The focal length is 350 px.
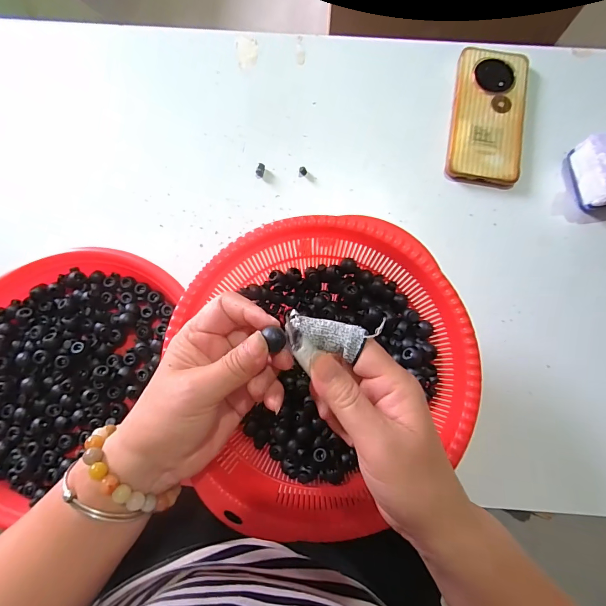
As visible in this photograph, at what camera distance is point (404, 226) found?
380mm

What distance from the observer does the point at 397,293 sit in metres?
0.32

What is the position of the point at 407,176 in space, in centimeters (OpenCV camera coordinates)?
(11.6, -14.0, 38.7)

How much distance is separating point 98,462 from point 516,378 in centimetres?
50.8

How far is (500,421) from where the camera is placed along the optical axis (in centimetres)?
50.9

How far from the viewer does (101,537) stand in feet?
0.69

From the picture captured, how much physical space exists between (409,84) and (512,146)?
0.14 meters

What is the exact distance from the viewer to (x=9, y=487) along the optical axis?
32.0cm

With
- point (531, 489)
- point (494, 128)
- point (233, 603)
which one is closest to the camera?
point (233, 603)

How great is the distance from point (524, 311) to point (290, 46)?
0.45 meters

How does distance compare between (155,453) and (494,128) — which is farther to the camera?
(494,128)

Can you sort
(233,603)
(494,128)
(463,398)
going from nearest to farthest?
(233,603), (463,398), (494,128)

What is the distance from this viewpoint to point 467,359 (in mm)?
266

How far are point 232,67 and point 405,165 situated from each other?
0.23 metres

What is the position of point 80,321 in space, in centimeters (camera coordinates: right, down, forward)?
(-21.7, 1.8, 34.0)

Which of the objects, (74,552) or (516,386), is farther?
(516,386)

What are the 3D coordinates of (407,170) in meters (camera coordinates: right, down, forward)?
(0.116, -0.147, 0.388)

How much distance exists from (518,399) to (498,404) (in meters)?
0.03

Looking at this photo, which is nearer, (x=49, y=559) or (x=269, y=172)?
(x=49, y=559)

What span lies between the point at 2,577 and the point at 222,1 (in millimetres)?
1523

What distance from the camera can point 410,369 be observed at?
0.950ft

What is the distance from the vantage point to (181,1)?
1.14 meters

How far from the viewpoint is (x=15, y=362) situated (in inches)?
12.89
